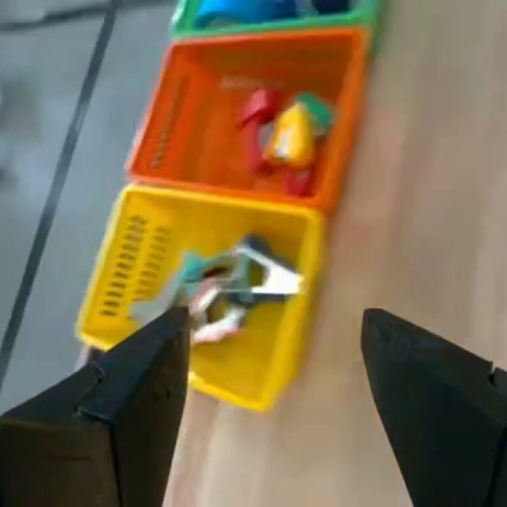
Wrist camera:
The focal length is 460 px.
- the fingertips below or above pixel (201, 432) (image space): above
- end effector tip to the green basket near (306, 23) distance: 25 cm
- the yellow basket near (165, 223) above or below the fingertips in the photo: above
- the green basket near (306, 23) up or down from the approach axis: up
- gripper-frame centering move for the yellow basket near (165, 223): left 7 cm / down 4 cm
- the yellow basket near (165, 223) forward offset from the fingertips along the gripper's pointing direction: 23 cm
